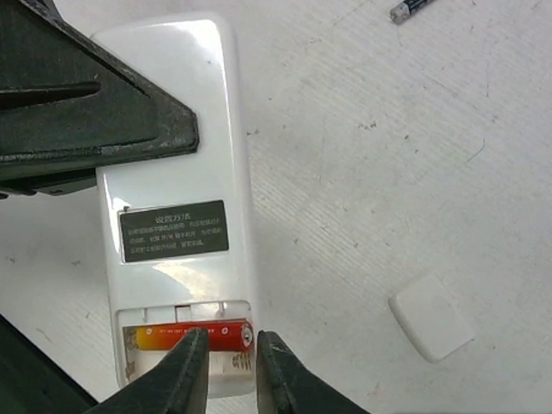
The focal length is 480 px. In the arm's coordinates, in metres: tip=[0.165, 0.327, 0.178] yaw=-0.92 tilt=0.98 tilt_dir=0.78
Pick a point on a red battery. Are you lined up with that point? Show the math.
Red battery: pixel (230, 336)
Spot straight below the gripper: (236, 340)
Error right in the picture ≈ -0.002 m
Error up in the picture ≈ 0.001 m
Picture right, in the arm's axes = (cos(yaw), sin(yaw)) = (cos(-0.92), sin(-0.92)) = (0.606, -0.796)
Picture up, in the arm's axes = (-sin(yaw), cos(yaw)) = (0.796, 0.606)
Move = error right · picture right + error up · picture up = -0.002 · (0.606, -0.796) + 0.001 · (0.796, 0.606) = (0.000, 0.002) m
New position = tip + move = (0.165, 0.327) + (0.000, 0.002) = (0.165, 0.329) m
Length of the move = √(0.000² + 0.002²) = 0.002 m
Lined up (within 0.02 m)? 0.002 < 0.02, so yes
